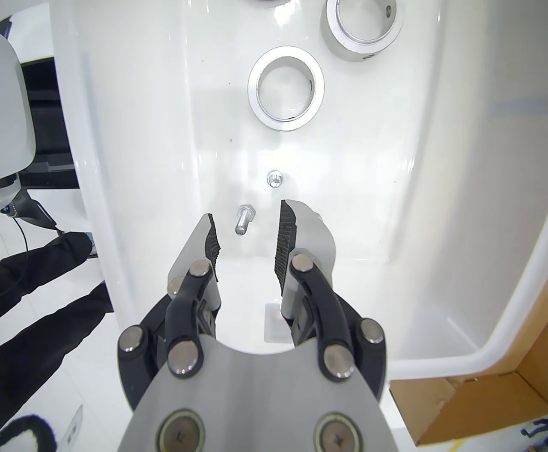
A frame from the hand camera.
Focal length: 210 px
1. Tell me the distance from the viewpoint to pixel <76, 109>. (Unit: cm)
6.6 centimeters
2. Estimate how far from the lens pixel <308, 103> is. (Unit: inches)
5.7 inches
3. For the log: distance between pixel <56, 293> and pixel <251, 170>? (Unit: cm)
152.7 centimeters
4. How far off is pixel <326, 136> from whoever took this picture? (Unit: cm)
15.2 centimeters
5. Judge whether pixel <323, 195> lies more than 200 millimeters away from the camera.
No
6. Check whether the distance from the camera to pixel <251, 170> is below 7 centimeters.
No
